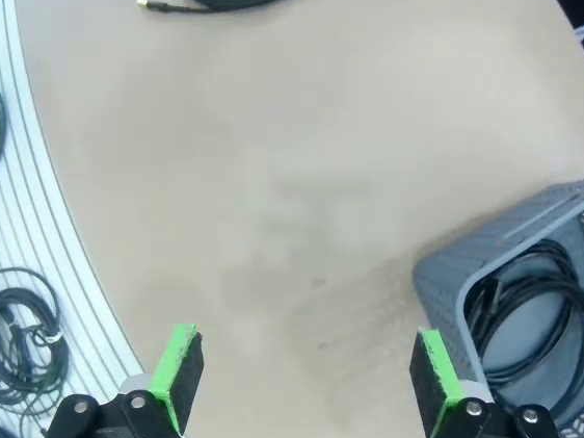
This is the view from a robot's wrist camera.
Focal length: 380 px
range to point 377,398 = 331 millimetres
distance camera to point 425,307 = 310 millimetres
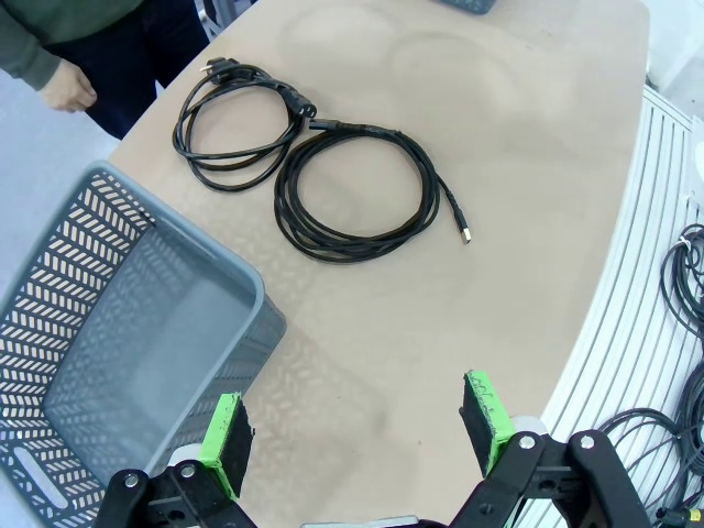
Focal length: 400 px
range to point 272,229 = 408 millimetres
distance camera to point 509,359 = 360 millimetres
